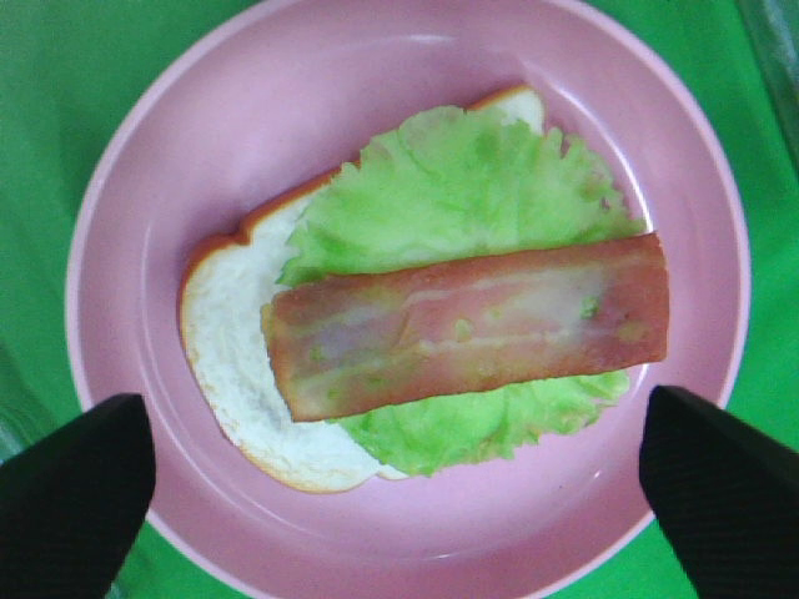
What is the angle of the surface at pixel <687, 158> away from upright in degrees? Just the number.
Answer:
35
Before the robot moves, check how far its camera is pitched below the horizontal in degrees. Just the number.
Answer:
74
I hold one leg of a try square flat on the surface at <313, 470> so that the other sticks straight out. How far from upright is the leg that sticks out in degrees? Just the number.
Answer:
10
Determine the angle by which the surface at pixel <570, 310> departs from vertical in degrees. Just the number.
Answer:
83
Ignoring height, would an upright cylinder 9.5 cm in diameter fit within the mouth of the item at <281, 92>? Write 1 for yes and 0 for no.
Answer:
1
